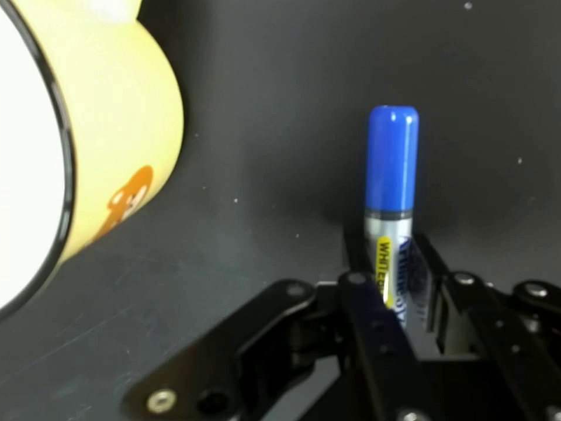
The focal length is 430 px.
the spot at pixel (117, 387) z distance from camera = 21 cm.
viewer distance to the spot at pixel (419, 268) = 15 cm.
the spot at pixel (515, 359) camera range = 8 cm.
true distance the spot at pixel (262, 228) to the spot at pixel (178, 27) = 8 cm.
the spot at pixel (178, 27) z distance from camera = 16 cm.
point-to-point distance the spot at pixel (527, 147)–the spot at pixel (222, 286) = 13 cm.
